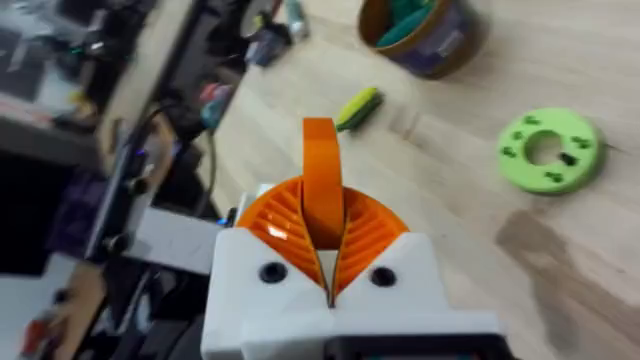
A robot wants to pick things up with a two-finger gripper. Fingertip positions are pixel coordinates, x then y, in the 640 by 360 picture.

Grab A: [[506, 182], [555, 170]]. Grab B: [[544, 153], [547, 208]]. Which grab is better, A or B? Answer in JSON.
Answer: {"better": "B", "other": "finger_hits_object"}

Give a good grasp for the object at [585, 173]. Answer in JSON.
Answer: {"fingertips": [[542, 201], [597, 121]]}

